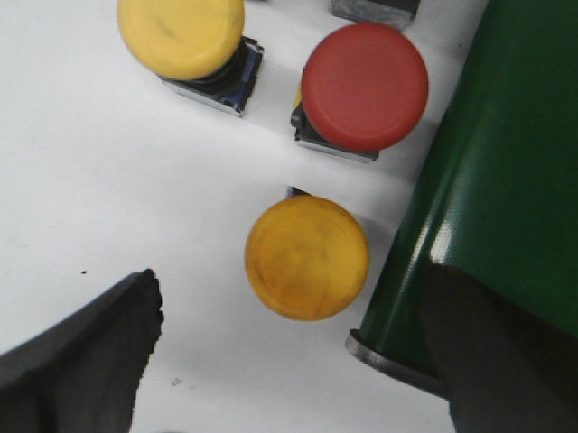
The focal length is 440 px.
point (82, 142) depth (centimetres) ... 20.8
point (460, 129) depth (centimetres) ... 14.1
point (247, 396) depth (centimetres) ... 20.8
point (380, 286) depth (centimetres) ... 14.6
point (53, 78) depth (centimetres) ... 20.8
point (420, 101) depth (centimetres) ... 13.2
